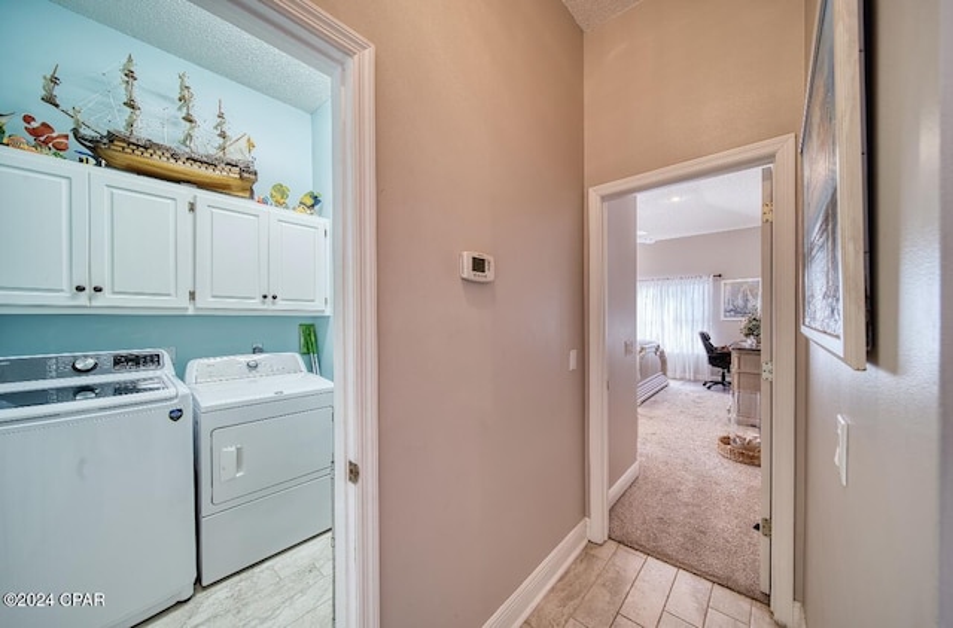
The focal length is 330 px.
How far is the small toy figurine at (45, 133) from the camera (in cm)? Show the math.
Edges: (23, 125), (69, 147)
Physical size ≈ 25.7 cm
Size in the image = √((69 - 23)² + (147 - 125)²) = 51 px
Distance from the camera = focal length × physical size / size in the image = 330 × 25.7 / 51 = 166.3 cm
